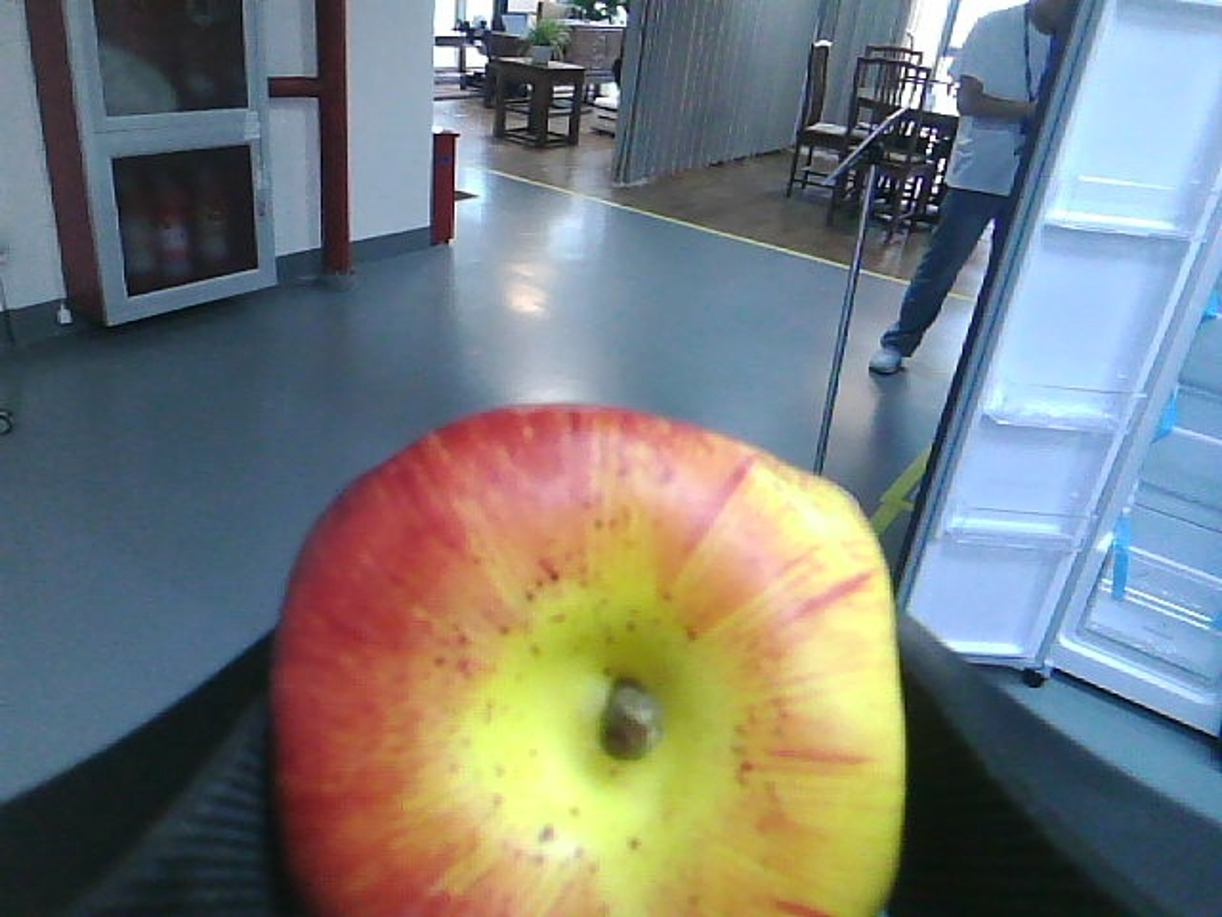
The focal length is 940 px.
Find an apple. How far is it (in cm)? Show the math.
Location: (587, 673)
Endpoints: (273, 661), (896, 661)
Span in the image = 896 - 273 = 623 px
Real span ≈ 6.1 cm
Distance = focal length * real span / span in the image = 940 * 6.1 / 623 = 9.2 cm
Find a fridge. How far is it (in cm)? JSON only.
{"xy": [1066, 533], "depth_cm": 197.9}
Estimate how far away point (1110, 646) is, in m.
2.177
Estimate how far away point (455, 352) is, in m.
3.584
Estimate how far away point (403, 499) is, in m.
0.093
